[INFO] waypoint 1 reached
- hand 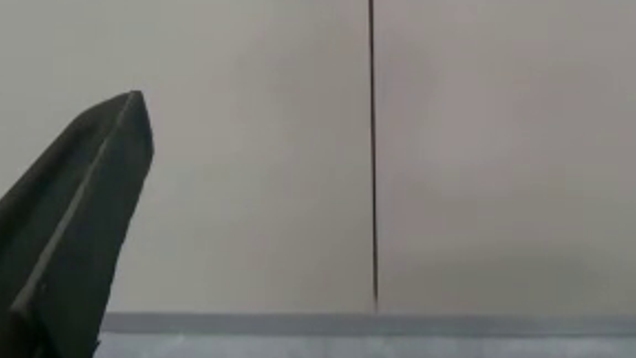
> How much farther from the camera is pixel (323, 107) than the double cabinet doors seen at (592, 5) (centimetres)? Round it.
8 cm
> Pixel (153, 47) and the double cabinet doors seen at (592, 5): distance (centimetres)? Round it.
32 cm
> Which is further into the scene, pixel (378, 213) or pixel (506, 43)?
Pixel (378, 213)
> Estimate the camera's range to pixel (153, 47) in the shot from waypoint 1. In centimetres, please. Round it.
54 cm
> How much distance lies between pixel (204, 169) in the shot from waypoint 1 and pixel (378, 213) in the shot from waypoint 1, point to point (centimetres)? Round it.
16 cm
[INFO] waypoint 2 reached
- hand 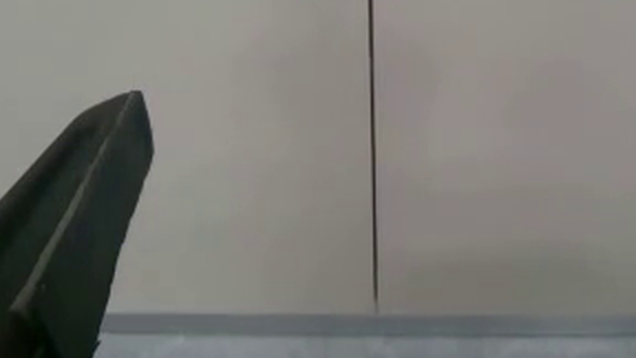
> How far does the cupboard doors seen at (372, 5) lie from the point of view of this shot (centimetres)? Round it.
50 cm
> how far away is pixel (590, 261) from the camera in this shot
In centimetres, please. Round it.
68 cm
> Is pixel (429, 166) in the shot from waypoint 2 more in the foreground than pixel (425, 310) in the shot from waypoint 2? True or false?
True
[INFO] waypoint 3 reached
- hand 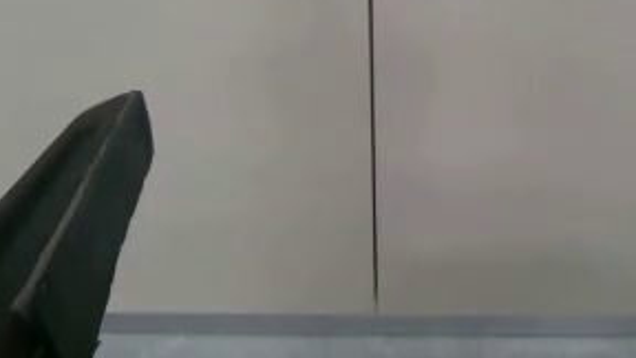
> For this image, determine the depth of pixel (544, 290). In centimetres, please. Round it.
72 cm
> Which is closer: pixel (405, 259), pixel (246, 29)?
Pixel (246, 29)
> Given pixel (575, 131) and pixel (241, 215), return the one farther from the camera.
Pixel (241, 215)
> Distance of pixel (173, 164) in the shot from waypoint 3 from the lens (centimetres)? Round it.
62 cm
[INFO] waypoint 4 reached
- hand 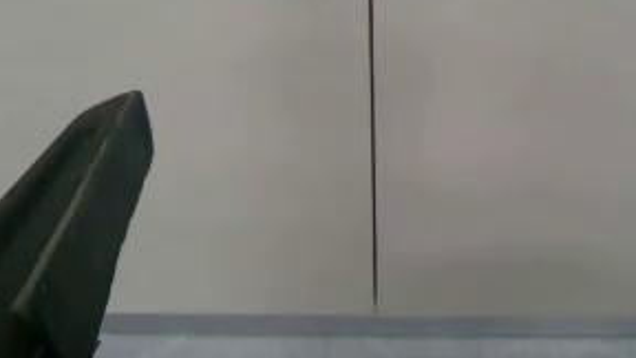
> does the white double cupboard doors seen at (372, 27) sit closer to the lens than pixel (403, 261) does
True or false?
True
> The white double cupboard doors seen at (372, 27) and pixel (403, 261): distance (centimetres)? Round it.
26 cm
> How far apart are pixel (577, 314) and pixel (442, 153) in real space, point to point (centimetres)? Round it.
28 cm
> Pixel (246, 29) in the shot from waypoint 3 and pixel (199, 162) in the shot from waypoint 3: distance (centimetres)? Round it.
14 cm
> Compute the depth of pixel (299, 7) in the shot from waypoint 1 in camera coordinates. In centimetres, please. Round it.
50 cm
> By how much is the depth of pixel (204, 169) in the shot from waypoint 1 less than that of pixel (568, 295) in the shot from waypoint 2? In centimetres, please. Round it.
10 cm
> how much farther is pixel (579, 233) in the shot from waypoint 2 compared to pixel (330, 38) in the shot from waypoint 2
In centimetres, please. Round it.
13 cm
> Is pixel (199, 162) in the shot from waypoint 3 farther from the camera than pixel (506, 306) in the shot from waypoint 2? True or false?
False
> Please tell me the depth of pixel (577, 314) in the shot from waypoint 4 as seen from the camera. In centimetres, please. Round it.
74 cm
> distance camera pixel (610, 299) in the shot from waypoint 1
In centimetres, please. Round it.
72 cm
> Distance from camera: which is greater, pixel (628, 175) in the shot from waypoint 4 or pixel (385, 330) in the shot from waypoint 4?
Pixel (385, 330) in the shot from waypoint 4
